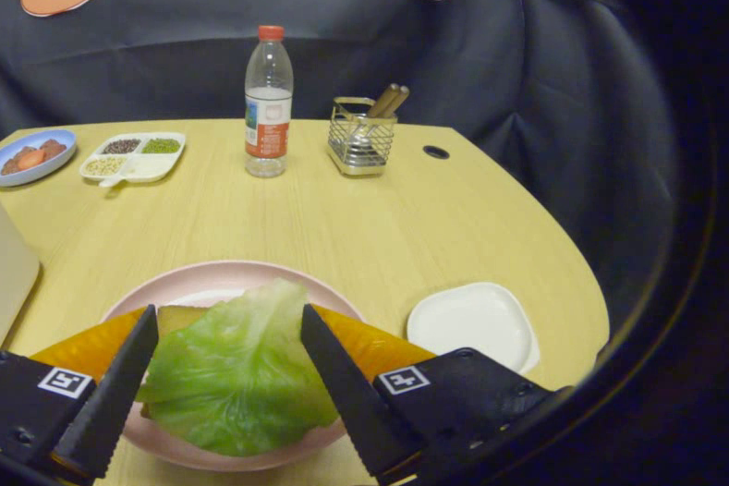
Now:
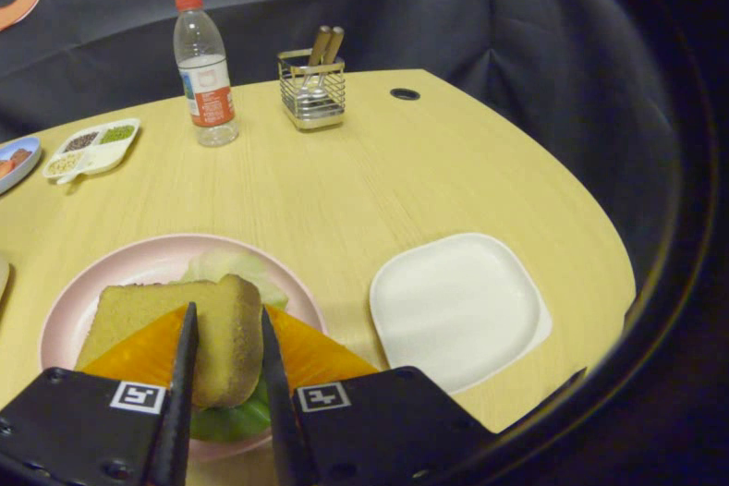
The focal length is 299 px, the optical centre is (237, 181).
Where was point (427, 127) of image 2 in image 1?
[454, 185]
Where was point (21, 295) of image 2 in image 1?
[50, 297]
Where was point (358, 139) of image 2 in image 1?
[395, 189]
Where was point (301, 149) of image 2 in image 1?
[344, 192]
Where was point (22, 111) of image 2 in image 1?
[55, 100]
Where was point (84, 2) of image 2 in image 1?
[142, 4]
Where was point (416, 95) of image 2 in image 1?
[445, 154]
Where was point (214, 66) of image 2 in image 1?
[282, 102]
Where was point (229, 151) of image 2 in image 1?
[277, 185]
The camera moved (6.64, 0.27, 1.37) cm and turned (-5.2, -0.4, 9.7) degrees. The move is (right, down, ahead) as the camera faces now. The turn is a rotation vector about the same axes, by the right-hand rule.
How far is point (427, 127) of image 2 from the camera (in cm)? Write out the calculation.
Same point in image 1: (454, 185)
Lens distortion: too large to triangulate
Depth ≈ 37.4 cm
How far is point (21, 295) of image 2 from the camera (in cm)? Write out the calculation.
Same point in image 1: (50, 297)
Lens distortion: too large to triangulate
Depth ≈ 22.6 cm
